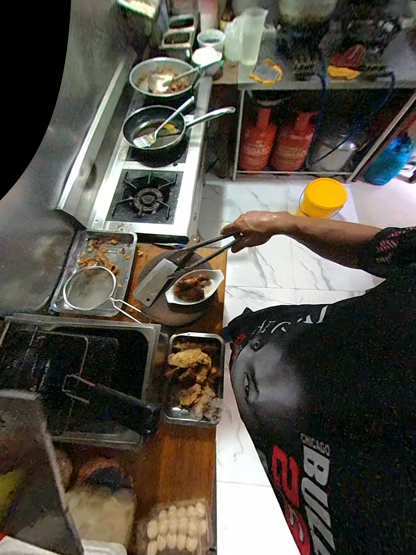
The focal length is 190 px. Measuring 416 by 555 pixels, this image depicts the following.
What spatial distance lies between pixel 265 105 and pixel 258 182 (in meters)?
0.769

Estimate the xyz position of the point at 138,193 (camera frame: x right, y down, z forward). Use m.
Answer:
(-0.321, -0.388, 0.888)

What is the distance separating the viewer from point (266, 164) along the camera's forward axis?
1845mm

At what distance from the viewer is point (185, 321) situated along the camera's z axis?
26.68 inches

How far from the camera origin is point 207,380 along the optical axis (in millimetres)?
613

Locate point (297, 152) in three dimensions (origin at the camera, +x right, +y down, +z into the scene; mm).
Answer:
(757, -1060, 1617)

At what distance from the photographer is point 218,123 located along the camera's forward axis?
55.83 inches

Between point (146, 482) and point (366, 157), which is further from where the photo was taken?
point (366, 157)

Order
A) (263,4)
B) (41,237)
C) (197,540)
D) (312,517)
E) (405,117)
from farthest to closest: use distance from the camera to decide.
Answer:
(405,117), (263,4), (41,237), (197,540), (312,517)

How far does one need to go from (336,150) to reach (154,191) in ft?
5.481

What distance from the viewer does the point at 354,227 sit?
38.8 cm

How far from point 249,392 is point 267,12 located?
5.374 ft

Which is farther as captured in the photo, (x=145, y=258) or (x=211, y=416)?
(x=145, y=258)

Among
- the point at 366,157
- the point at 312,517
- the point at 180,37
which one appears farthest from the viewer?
the point at 366,157

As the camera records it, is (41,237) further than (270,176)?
No

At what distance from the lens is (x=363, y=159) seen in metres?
1.814

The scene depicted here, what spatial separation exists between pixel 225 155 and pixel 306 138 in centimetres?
63.7

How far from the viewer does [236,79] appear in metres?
1.213

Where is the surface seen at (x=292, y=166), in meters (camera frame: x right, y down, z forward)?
(0.791, -1.039, 1.794)

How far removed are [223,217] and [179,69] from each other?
982 millimetres

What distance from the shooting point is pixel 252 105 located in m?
1.240

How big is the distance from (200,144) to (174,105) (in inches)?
7.86

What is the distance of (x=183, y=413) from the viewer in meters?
0.592
